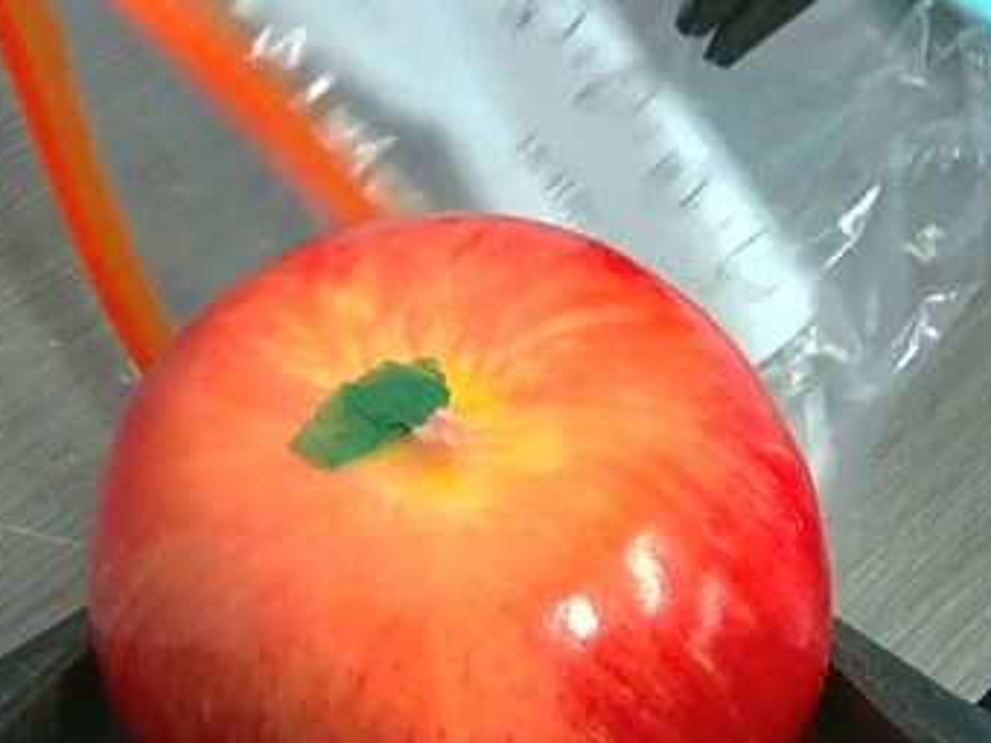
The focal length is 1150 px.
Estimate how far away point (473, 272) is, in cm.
11.5
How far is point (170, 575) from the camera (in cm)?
10.5
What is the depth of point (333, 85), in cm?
17.9
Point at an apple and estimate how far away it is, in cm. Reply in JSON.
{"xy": [459, 578], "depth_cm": 9.9}
